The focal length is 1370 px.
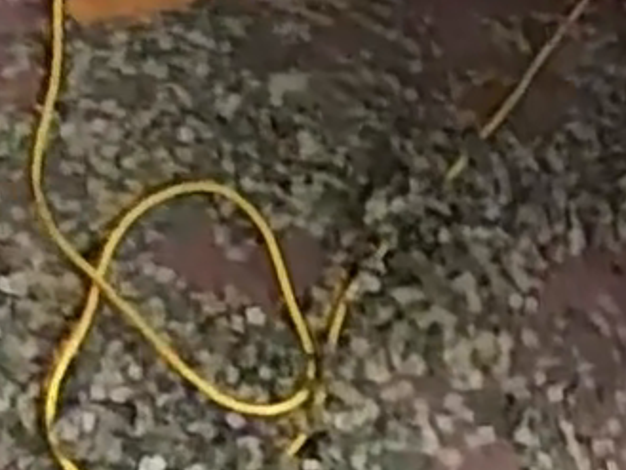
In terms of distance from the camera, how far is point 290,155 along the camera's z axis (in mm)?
1686

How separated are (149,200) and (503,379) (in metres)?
0.461

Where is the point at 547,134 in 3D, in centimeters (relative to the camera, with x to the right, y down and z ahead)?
(29.8, -12.9, 175.3)

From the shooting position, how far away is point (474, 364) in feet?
5.087

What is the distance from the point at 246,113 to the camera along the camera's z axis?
1.734 m

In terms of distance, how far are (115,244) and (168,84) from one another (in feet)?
0.847

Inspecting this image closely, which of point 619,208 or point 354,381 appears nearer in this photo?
point 354,381

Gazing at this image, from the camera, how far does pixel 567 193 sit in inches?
65.97

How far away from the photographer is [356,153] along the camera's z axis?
172.5 cm

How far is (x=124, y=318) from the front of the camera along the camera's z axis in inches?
60.69

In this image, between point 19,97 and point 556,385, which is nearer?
point 556,385

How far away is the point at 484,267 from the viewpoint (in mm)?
1608

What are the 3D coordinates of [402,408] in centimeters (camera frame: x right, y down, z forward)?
(9.8, 19.0, 151.5)

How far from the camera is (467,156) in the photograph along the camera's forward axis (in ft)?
5.536

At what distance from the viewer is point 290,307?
1.575 meters

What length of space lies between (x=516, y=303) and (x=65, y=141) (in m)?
0.584

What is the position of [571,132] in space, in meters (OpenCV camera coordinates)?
(0.330, -0.131, 1.756)

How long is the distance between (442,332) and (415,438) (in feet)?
0.425

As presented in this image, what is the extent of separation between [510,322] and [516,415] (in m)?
0.115

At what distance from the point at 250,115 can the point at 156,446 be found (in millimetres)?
482
